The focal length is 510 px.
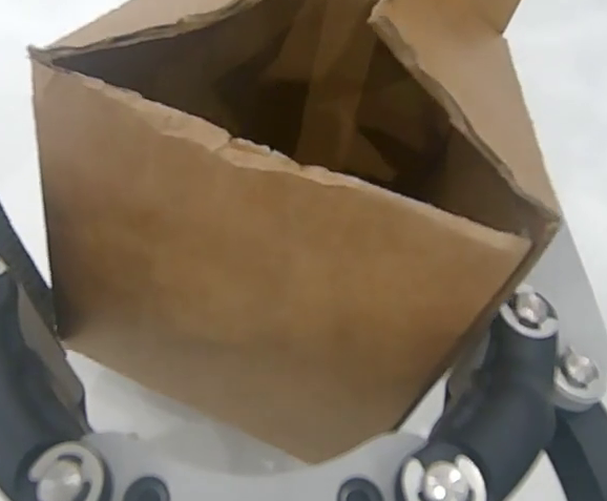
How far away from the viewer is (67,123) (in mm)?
81

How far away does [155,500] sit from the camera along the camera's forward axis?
2.55 inches

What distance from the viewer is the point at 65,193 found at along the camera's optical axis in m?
0.09

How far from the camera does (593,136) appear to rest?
0.704 ft

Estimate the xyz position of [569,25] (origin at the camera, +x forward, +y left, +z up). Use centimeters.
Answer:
(24.2, -13.4, 11.1)

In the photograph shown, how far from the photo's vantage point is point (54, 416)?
2.87 inches

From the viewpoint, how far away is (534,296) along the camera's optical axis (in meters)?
0.10

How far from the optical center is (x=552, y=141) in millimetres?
211

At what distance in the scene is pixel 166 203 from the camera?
0.09m

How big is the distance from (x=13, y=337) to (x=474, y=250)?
7.2 cm

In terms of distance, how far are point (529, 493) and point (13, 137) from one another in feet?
0.68

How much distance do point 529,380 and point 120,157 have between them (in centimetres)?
7.4

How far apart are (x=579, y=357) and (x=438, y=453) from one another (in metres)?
0.04

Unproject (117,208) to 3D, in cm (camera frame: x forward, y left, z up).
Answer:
(8.8, 3.3, 0.7)

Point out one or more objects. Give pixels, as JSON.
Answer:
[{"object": "carton", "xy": [270, 257]}]
